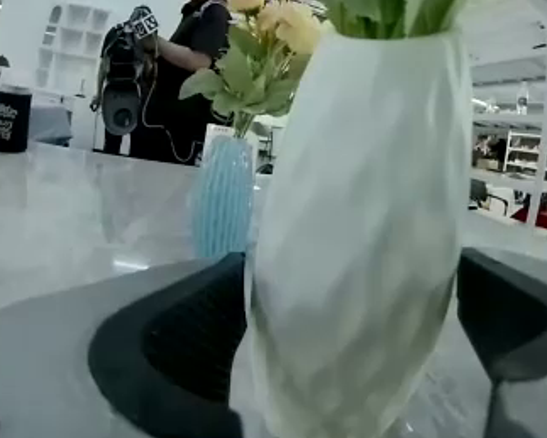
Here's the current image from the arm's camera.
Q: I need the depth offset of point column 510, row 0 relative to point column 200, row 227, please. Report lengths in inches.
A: 36.3 inches
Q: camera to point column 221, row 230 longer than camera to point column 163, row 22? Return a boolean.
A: False
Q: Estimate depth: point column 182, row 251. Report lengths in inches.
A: 11.5 inches
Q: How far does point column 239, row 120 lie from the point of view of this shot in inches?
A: 9.3 inches
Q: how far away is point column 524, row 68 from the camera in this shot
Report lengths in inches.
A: 39.2 inches
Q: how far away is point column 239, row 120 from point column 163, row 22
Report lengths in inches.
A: 144.3 inches
